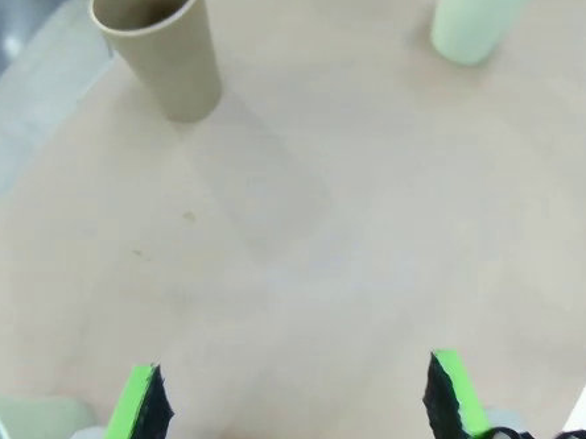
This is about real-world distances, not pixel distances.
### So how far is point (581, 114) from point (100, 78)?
Roughly 53.2 centimetres.

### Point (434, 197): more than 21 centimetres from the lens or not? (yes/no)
Yes.

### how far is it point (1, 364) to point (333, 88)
Roughly 43.4 centimetres.

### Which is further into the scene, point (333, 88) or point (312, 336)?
Point (333, 88).

